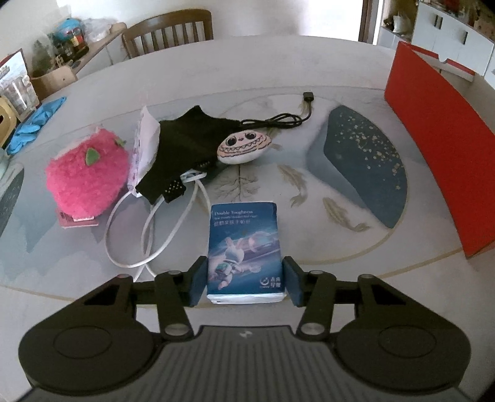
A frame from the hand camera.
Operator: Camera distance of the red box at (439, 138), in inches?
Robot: 7.5
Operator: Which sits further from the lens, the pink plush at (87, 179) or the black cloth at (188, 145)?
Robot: black cloth
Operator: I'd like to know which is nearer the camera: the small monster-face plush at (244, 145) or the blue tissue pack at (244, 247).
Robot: blue tissue pack
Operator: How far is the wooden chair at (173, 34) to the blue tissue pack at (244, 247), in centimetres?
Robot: 118.3
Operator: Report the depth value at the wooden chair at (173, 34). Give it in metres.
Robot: 0.865
